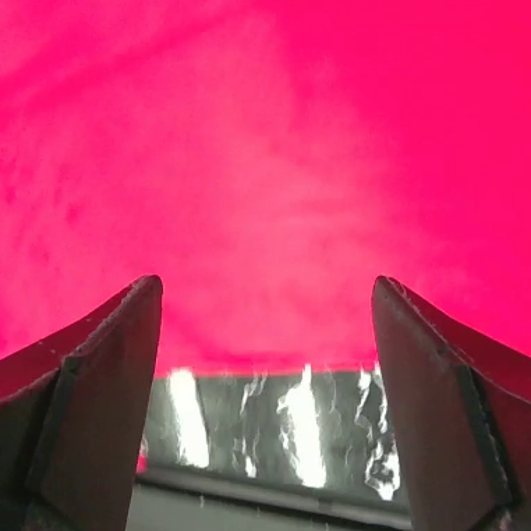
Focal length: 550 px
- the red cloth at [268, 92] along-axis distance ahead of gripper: 0.166m
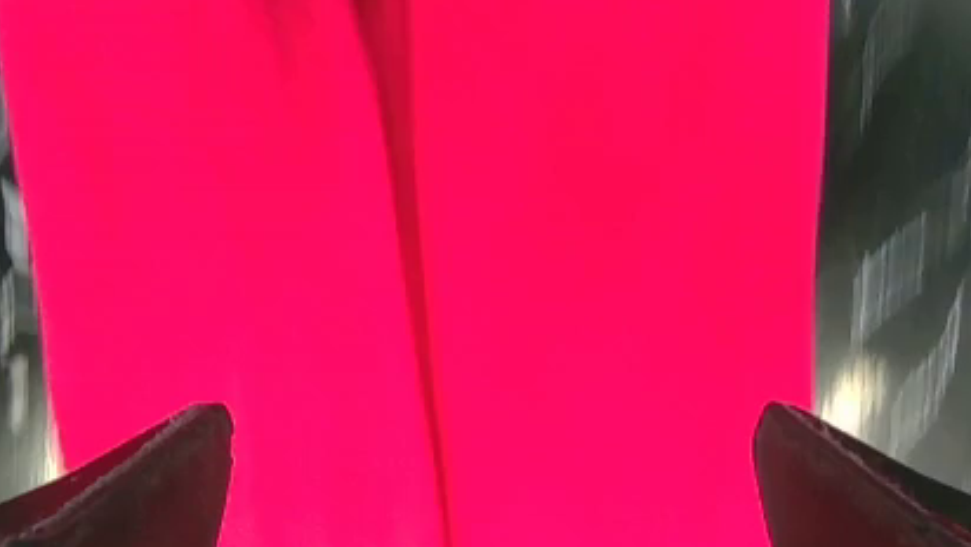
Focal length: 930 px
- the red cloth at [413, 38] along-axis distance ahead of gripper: 0.126m
